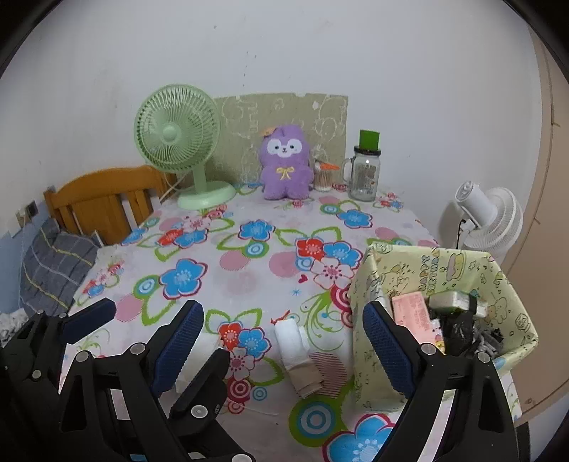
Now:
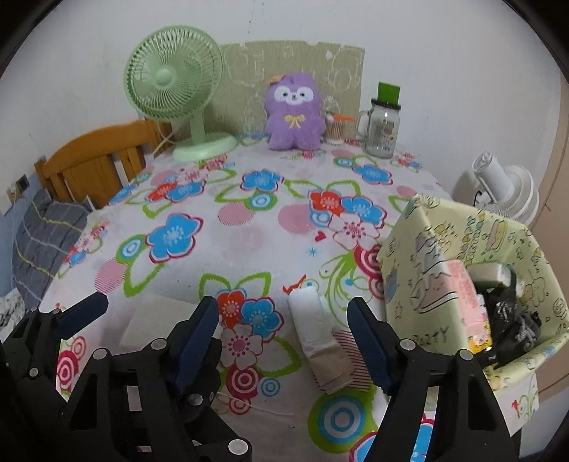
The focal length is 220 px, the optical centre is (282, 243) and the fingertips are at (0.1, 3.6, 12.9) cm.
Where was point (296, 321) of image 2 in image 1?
[280, 345]
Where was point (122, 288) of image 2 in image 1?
[140, 319]
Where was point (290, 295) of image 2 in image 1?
[276, 325]
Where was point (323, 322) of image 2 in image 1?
[301, 345]
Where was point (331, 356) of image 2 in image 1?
[305, 369]
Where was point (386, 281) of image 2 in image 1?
[353, 313]
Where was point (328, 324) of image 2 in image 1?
[305, 347]
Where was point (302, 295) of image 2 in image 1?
[285, 326]
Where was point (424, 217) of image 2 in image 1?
[373, 263]
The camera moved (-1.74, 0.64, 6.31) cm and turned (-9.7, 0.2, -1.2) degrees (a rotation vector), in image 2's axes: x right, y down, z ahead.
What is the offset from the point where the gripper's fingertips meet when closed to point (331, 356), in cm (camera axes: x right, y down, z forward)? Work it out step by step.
Same point in image 1: (305, 369)
Lens distortion: too large to triangulate
Estimated depth ≈ 14.7 cm
Right of the camera ≈ 3.7 cm
Down from the camera ≈ 8.5 cm
Offset = (right, down, depth) − fingertips = (3.7, 8.5, 14.7) − (0.1, 3.6, 12.9) = (3.6, 4.9, 1.8) cm
Would closing now pinch that exact spot? no
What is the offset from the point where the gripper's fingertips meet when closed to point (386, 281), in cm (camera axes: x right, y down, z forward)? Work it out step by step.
Same point in image 1: (353, 313)
Lens distortion: too large to triangulate
Estimated depth ≈ 19.0 cm
Right of the camera ≈ 9.9 cm
Down from the camera ≈ 3.6 cm
Offset = (right, down, depth) − fingertips = (9.9, 3.6, 19.0) − (0.1, 3.6, 12.9) = (9.8, 0.0, 6.1) cm
Would closing now pinch that exact spot? no
